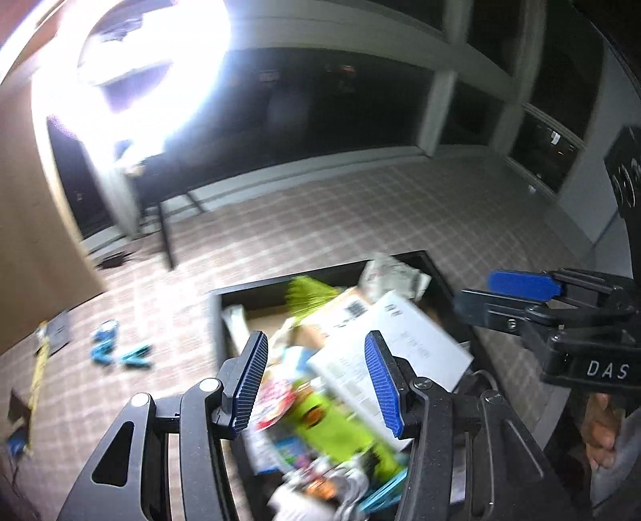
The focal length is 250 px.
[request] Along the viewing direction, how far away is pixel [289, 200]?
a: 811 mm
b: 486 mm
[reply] b
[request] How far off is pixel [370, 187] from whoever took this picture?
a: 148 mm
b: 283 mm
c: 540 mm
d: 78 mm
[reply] c
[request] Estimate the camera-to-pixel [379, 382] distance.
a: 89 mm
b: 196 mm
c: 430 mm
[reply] a
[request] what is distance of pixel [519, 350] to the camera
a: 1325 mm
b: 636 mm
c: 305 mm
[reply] c
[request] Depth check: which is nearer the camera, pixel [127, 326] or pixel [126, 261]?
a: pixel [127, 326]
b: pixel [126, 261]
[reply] a
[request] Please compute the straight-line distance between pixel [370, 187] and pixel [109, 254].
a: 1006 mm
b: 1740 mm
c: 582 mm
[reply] c
